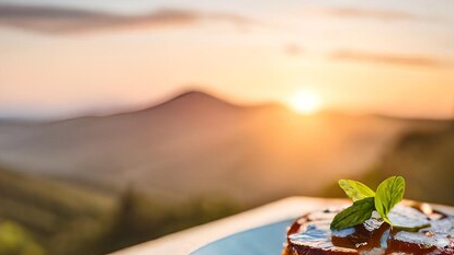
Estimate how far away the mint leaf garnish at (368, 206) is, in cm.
50.1
